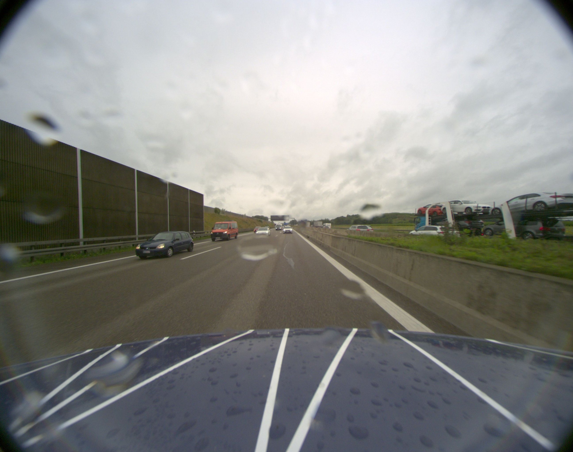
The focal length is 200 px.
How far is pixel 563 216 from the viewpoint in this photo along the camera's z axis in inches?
528

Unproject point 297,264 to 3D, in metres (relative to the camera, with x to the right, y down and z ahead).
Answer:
(0.40, 1.52, 8.46)

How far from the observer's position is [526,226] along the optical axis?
1362 centimetres

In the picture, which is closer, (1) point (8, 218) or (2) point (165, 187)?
(1) point (8, 218)

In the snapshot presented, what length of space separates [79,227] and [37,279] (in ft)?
26.6

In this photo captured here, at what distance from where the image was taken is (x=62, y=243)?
454 inches

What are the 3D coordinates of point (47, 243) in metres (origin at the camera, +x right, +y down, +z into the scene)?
(-12.90, 0.83, 10.81)

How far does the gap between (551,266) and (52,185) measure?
2057 centimetres

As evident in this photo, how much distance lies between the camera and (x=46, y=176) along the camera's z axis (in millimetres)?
11703

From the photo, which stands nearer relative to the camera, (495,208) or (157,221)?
(495,208)

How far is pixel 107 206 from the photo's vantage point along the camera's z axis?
1566 cm

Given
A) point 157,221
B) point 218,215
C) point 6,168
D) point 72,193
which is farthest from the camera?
point 218,215

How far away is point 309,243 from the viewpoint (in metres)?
17.0

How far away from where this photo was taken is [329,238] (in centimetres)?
1234

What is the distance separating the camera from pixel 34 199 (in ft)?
36.6

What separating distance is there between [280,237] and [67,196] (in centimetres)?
1915

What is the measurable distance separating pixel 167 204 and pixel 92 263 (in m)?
14.2

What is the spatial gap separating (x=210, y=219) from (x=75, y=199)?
137ft

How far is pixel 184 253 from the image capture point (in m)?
13.5

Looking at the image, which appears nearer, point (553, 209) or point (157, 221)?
point (553, 209)

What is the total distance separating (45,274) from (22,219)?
5.30 m

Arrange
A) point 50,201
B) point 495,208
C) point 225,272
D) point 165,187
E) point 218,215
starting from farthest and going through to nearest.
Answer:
point 218,215 > point 165,187 > point 495,208 > point 50,201 > point 225,272

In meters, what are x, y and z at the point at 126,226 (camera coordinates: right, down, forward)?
(-13.96, -0.10, 17.39)
